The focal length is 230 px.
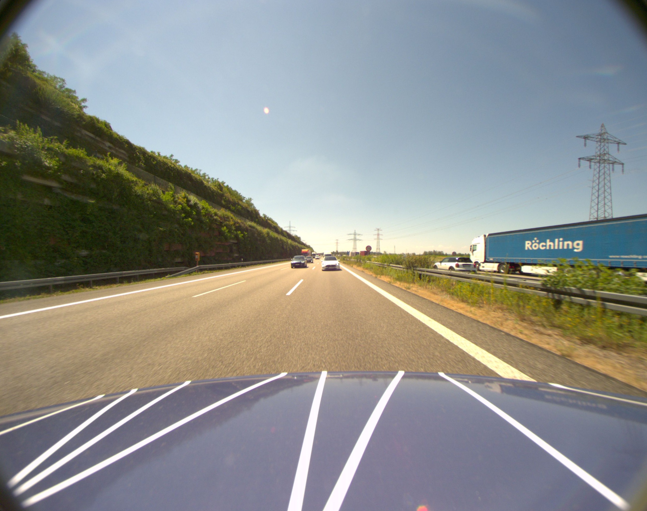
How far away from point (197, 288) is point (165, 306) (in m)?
4.79

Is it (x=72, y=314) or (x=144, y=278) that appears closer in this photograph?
(x=72, y=314)

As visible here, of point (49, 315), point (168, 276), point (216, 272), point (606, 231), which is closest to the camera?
point (49, 315)

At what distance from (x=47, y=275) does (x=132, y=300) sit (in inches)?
316

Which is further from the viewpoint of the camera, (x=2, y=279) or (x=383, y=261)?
(x=383, y=261)

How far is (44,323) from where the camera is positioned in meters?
6.17

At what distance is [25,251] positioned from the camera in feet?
39.1

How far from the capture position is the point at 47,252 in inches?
506

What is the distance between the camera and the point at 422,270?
11.8 m

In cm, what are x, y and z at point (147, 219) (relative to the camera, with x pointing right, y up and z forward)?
(-1607, 350, 2057)

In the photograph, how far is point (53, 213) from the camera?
13.5m

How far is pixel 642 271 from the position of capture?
12331 millimetres

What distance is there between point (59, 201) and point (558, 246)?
33.5 metres

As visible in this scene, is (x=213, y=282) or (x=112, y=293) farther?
(x=213, y=282)

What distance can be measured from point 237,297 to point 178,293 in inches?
142

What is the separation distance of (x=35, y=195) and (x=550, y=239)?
110 ft

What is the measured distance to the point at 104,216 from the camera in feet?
54.2

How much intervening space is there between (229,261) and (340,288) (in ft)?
94.1

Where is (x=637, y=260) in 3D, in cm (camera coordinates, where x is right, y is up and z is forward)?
(1700, -13, 1233)

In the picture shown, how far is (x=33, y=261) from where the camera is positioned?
1226cm

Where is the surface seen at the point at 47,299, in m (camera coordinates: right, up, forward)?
(-12.15, -1.82, 9.95)

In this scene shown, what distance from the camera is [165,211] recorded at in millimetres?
23655

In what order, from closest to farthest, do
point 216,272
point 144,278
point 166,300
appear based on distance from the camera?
1. point 166,300
2. point 144,278
3. point 216,272
